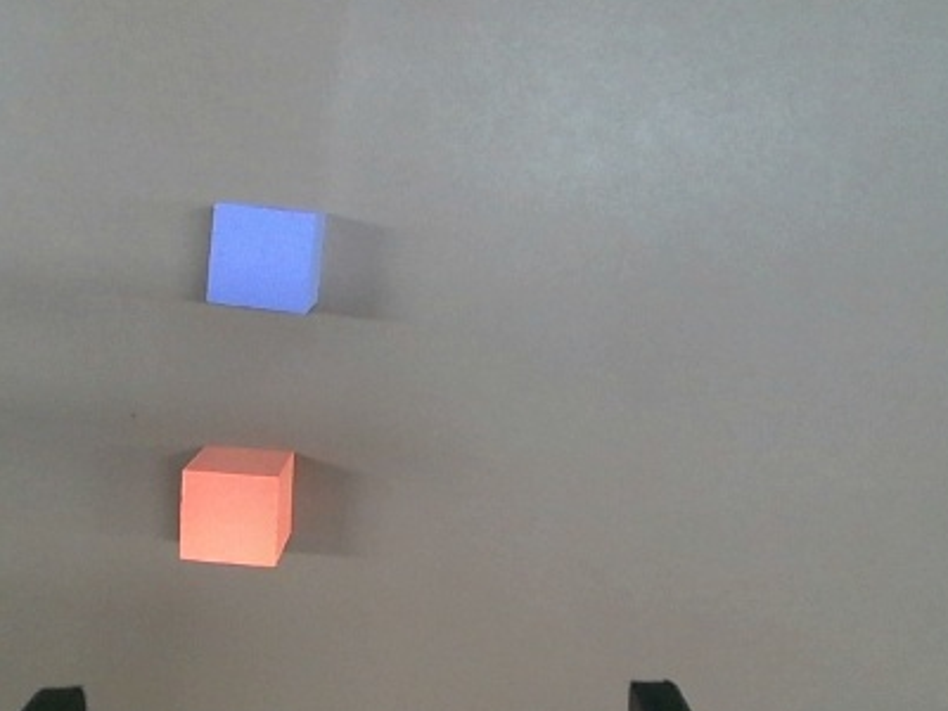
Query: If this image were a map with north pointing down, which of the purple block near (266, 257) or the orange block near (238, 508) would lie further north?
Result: the orange block
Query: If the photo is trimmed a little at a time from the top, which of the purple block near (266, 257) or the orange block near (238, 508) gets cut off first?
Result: the purple block
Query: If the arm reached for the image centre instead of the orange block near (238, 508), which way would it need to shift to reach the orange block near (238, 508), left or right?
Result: left
